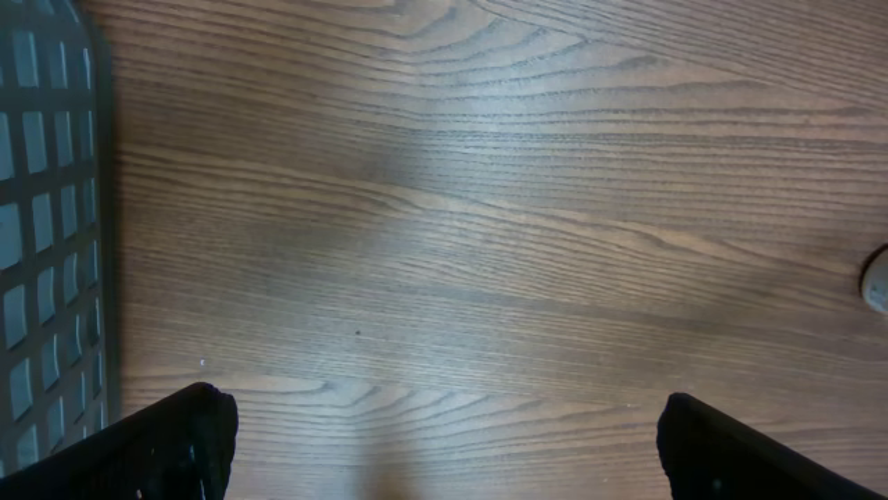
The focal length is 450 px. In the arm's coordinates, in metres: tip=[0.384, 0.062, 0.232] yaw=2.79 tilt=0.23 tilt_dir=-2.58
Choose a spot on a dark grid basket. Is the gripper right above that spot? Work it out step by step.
Dark grid basket: at (60, 390)
Going straight down, the gripper lands at: (396, 208)
Error right in the image ≈ -0.181 m
Error up in the image ≈ -0.078 m
Image right, in the arm's axes = (cos(yaw), sin(yaw)) = (cos(2.79), sin(2.79)) = (-0.939, 0.344)
Image up, in the arm's axes = (-sin(yaw), cos(yaw)) = (-0.344, -0.939)
Move = error right × image right + error up × image up = -0.181 × (-0.939, 0.344) + (-0.078) × (-0.344, -0.939) = (0.197, 0.011) m
Goal = tip + move = (0.384, 0.062) + (0.197, 0.011) = (0.581, 0.073) m
Length of the move = √(0.197² + 0.011²) = 0.197 m
Lined up (within 0.02 m)? 0.197 ≥ 0.02, so no
